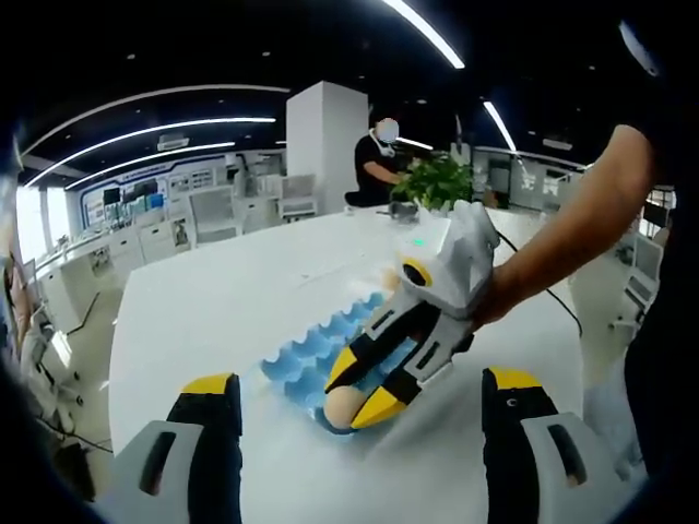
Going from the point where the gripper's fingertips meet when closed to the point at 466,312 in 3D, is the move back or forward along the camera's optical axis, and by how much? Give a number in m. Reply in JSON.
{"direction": "forward", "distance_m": 0.039}

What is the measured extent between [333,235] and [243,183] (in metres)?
2.887

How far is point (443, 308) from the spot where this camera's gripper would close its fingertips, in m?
0.092

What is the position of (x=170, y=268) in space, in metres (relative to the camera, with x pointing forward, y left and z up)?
(0.583, 0.621, -0.006)

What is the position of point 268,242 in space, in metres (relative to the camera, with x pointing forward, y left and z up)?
(0.786, 0.323, 0.084)

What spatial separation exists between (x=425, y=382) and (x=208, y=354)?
0.307m

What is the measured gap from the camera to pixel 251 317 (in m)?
0.377

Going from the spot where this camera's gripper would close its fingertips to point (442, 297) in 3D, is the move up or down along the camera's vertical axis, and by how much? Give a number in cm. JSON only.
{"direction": "up", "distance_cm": 2.7}

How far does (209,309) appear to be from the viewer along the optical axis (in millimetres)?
389

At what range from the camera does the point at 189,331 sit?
1.054 ft

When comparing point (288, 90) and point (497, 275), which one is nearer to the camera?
point (497, 275)

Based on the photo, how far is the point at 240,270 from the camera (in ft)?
1.862

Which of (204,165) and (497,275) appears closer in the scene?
(497,275)

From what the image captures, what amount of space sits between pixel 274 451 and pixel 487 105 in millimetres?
5135

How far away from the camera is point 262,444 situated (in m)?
0.167

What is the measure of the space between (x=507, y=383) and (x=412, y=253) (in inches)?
4.23

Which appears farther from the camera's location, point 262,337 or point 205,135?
point 205,135

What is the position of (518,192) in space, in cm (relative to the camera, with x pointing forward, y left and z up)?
(490.1, -426.3, 196.3)

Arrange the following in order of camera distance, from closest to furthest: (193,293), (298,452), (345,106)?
(298,452), (193,293), (345,106)

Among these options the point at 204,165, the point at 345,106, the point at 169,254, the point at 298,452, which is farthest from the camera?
the point at 204,165

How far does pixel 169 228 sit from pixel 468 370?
2572 millimetres

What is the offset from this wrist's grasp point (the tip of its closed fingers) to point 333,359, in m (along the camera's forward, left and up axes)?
(0.132, 0.027, -0.059)

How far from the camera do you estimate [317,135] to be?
3.144 m

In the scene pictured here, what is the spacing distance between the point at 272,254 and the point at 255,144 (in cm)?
665.0

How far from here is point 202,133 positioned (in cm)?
447.3

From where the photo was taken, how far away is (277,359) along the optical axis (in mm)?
253

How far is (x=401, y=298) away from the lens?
0.722 feet
